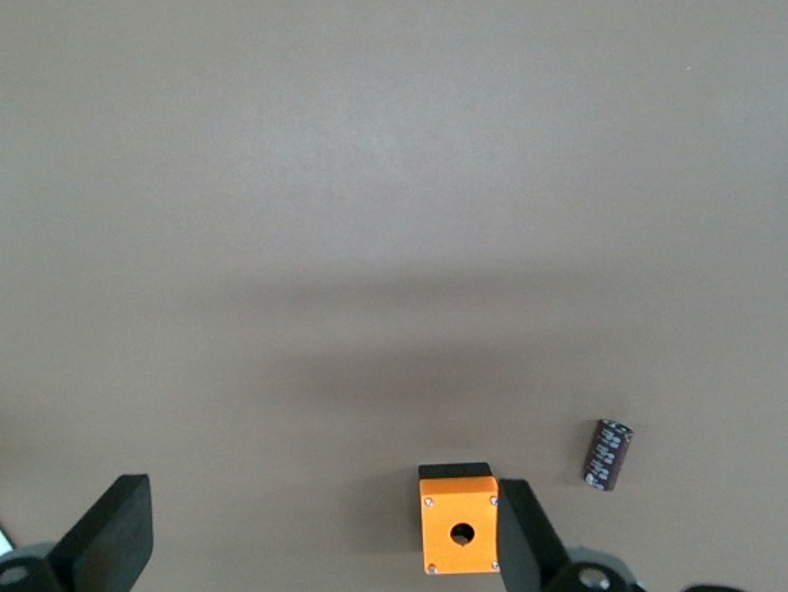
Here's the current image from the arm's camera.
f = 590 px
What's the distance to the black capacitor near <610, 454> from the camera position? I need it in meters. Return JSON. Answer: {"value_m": 0.553}
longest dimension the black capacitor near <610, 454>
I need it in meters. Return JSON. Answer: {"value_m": 0.066}
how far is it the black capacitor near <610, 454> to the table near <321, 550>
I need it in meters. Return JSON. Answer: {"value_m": 0.303}
